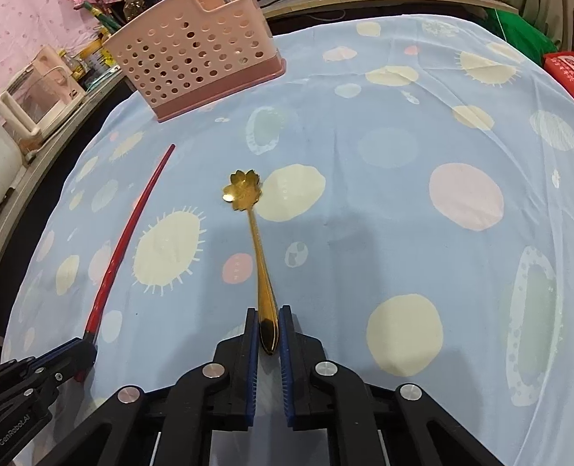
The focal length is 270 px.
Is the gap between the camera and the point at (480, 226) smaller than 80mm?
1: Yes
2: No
2
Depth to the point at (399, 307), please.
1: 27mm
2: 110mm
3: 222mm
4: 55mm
2
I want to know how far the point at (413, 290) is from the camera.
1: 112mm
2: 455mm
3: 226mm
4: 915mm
1
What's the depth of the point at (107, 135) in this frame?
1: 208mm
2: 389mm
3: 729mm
2
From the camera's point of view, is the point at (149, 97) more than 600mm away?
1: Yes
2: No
2
